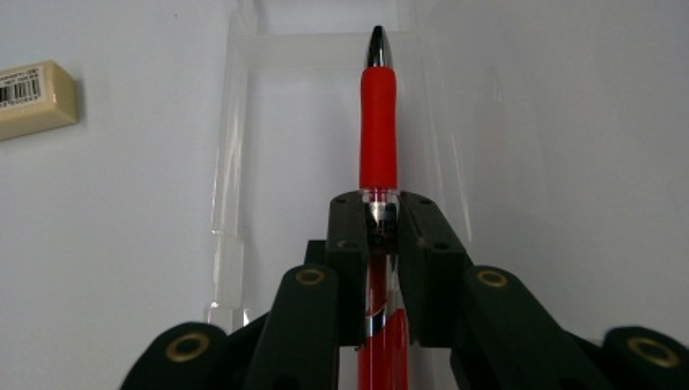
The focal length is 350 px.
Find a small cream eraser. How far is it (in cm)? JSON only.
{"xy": [36, 85], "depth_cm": 13.3}
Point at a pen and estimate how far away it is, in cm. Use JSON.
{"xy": [384, 351], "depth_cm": 8.7}
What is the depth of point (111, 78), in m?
0.150
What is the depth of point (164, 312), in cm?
12.1
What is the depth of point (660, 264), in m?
0.127
